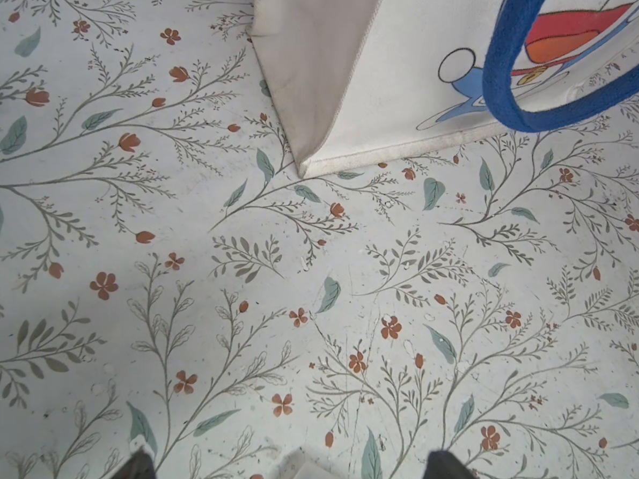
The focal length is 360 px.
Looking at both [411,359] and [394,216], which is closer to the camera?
[411,359]

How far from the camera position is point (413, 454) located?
229 mm

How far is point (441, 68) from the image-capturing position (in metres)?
0.235

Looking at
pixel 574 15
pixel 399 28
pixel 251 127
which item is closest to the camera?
pixel 399 28

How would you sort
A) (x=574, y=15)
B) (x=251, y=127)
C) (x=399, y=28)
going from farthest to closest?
(x=251, y=127) → (x=574, y=15) → (x=399, y=28)

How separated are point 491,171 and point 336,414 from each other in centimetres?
24.5

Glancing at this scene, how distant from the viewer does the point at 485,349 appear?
270 mm

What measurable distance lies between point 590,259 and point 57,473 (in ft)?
1.375

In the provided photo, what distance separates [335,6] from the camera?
0.217 meters

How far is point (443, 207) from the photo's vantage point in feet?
1.023

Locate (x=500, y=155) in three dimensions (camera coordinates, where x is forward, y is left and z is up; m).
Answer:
(0.350, -0.166, 0.071)

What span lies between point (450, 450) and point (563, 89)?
30.1 centimetres

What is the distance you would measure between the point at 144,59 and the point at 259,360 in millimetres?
244

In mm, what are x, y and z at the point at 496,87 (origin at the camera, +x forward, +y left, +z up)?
(212, -97, 78)

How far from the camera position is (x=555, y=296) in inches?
11.95

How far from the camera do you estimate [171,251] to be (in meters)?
0.243

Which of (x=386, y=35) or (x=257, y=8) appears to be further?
(x=257, y=8)

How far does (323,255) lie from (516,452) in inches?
7.30

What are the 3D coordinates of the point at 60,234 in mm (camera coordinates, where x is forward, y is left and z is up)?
(231, 171, 3)

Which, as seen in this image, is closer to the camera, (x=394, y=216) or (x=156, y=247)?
(x=156, y=247)

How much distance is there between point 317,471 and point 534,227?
263 millimetres

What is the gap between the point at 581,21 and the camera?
0.236 m

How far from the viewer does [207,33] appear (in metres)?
0.323
